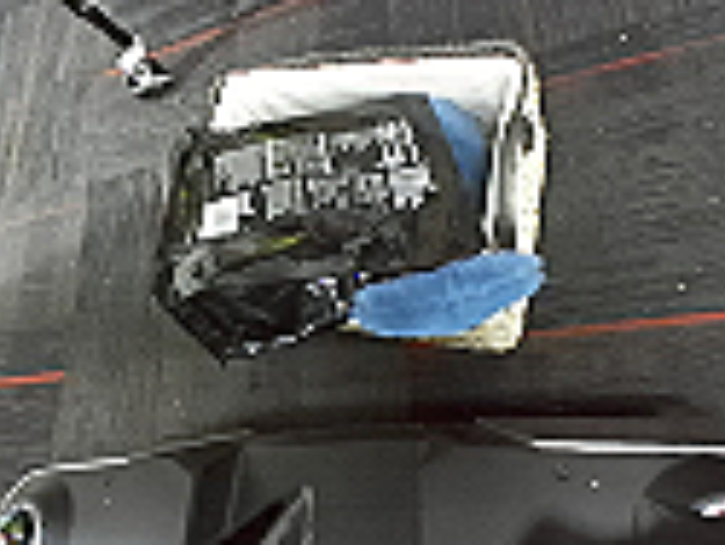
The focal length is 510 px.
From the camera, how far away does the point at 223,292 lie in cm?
41.9

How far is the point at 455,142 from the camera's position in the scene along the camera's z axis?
54.2 cm

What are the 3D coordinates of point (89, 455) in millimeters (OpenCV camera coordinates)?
(-433, 292, 822)

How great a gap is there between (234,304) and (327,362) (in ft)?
0.893

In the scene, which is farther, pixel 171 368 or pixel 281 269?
pixel 171 368

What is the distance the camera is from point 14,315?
97.9 centimetres

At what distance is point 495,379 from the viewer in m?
0.583

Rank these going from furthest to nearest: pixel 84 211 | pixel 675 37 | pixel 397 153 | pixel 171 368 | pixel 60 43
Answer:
pixel 60 43 > pixel 84 211 > pixel 171 368 > pixel 675 37 > pixel 397 153

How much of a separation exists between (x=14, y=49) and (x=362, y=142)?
1.172 metres

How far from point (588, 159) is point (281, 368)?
485 millimetres

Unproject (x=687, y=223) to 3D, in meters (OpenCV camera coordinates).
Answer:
(0.358, -0.054, 0.540)

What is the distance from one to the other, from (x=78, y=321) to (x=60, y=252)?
158 millimetres

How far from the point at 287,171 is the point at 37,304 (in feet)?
2.351

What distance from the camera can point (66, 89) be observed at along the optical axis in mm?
1109

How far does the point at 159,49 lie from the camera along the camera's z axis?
3.323 ft

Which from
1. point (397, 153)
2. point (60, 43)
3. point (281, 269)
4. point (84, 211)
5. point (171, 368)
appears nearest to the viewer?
point (281, 269)

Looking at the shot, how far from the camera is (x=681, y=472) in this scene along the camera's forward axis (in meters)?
0.281

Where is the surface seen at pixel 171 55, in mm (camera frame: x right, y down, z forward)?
(-367, -419, 993)

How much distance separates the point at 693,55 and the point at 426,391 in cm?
51.4

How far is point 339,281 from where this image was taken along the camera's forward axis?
43.2 cm

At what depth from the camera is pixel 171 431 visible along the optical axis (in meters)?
0.761

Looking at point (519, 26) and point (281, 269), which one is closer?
point (281, 269)

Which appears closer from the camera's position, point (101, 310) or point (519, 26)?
point (519, 26)
